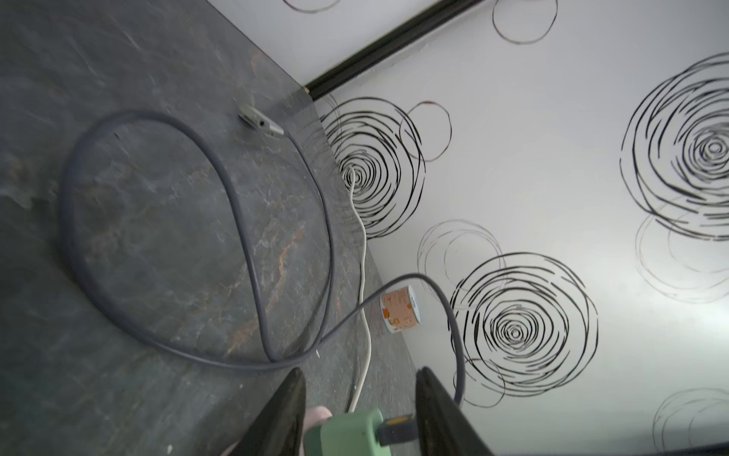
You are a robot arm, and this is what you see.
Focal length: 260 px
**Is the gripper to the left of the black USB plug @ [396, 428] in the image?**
Yes

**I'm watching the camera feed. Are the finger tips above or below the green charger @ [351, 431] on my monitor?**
Above

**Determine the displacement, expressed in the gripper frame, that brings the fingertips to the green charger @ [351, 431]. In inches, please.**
left by 0.2, then down by 2.9, then forward by 0.8

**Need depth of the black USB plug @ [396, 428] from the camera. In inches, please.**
5.7

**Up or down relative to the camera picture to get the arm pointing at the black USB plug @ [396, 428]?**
down

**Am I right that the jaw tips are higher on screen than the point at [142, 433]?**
Yes

